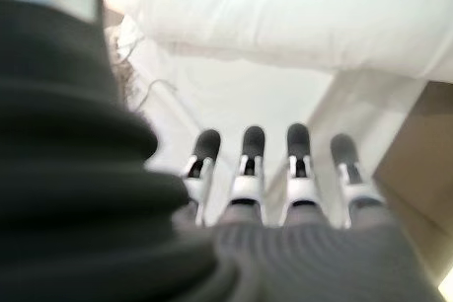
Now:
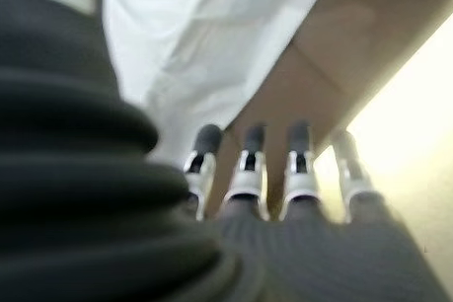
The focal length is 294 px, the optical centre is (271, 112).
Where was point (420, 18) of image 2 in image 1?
out of view
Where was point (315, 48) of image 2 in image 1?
[407, 178]
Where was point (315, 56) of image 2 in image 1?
[409, 186]
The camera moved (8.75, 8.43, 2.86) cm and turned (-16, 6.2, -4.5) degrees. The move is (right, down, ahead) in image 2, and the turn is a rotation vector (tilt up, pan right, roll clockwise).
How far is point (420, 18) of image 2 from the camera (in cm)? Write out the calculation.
Same point in image 1: out of view, so can't triangulate
Estimated depth ≈ 39.3 cm
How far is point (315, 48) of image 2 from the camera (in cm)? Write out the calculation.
Same point in image 1: (407, 178)
Lens distortion: small
Corrected for the turn = (407, 178) rotated by (16, -6.2, 4.5) degrees = (365, 102)
Parallax in y = 102 - 48 = 54 px
Pixels from centre = 102 - 112 = -10 px
Depth = (focal length · move down - pixels from centre · move ahead) / parallax = (294 · 8.43 - (-10) · 2.86) / 54 = (2478.42 - (-28.6)) / 54 = 2507.02 / 54 = 46.4 cm
